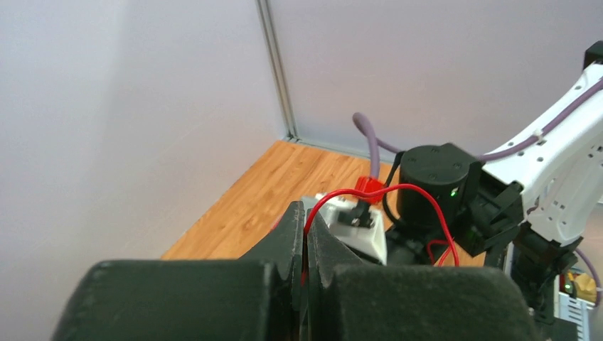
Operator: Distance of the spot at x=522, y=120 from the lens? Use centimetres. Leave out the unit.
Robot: 73.8
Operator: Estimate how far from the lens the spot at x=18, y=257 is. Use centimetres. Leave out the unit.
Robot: 53.3
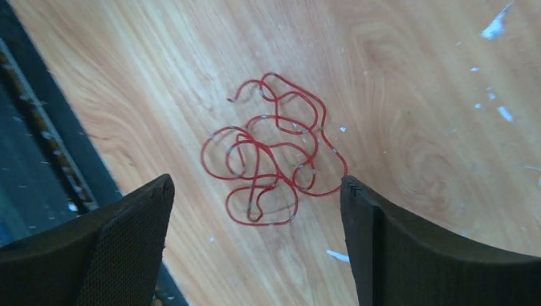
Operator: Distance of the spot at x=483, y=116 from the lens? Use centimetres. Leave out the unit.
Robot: 16.9
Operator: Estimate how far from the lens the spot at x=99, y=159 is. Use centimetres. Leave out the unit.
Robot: 22.4
